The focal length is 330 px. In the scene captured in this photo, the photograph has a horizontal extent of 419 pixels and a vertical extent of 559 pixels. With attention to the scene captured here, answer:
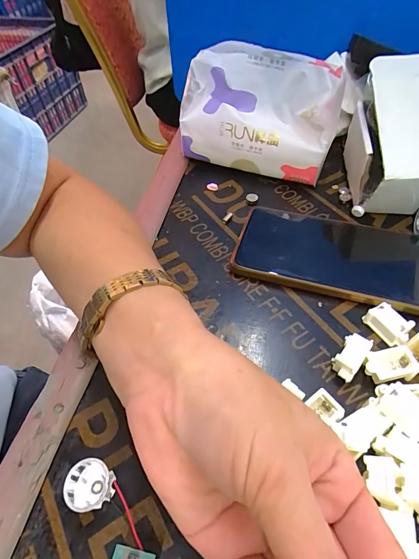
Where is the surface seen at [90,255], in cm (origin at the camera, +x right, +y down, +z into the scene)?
(-7.1, -1.4, 19.8)

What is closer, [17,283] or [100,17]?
[100,17]

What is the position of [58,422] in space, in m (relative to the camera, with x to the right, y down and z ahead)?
(-0.089, 0.085, 0.195)

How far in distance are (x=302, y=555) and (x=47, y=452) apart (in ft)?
0.50

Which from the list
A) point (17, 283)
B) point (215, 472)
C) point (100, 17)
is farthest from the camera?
point (17, 283)

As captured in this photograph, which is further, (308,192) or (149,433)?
(308,192)

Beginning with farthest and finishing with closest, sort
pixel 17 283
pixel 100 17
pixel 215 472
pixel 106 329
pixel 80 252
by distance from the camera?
pixel 17 283
pixel 100 17
pixel 80 252
pixel 106 329
pixel 215 472

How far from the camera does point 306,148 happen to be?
11.82 inches

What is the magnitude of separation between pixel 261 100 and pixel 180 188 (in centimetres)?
11.3

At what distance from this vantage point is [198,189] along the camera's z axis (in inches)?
13.22

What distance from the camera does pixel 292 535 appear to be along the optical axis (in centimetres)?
9.6

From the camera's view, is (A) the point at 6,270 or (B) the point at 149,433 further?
(A) the point at 6,270

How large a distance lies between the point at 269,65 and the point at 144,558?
14.00 inches

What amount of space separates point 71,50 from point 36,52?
1.12m

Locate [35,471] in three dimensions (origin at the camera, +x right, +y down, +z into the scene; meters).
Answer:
(-0.095, 0.105, 0.179)

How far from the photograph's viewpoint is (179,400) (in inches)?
4.82

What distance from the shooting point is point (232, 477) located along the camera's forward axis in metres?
0.11

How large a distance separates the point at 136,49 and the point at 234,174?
35.31 inches

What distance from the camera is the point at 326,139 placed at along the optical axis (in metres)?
0.29

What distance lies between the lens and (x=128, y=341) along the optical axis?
0.15 metres

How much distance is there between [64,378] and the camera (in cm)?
21.2

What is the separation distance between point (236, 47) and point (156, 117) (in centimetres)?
81.5

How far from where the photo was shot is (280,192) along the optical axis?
12.98 inches
